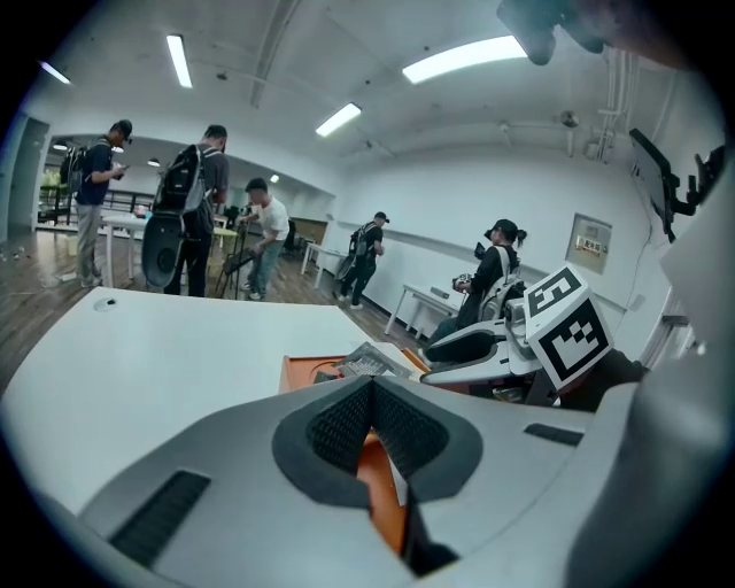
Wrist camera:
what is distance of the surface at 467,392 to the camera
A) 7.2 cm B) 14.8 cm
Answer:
B
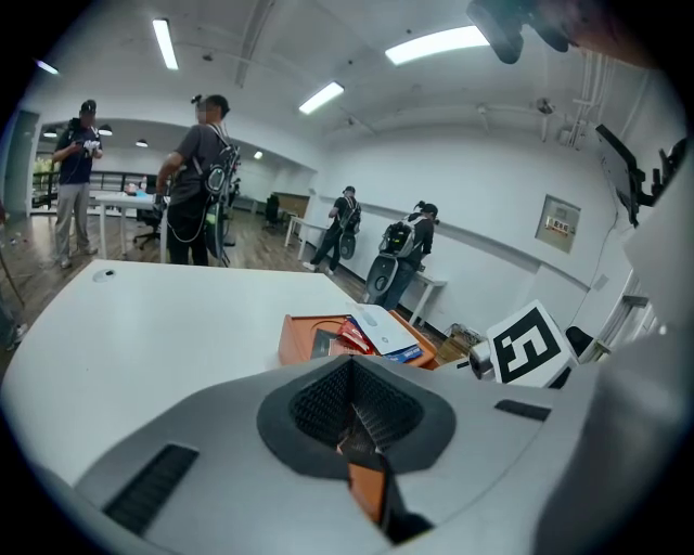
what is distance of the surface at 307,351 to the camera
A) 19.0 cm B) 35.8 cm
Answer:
A
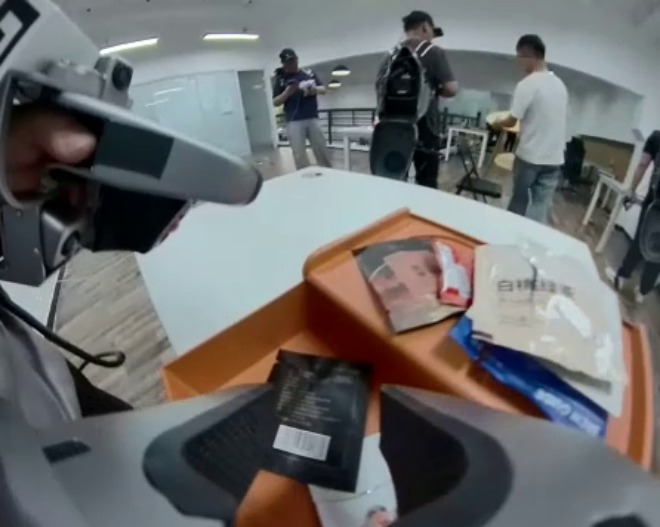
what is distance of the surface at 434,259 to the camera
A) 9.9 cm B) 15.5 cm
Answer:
B
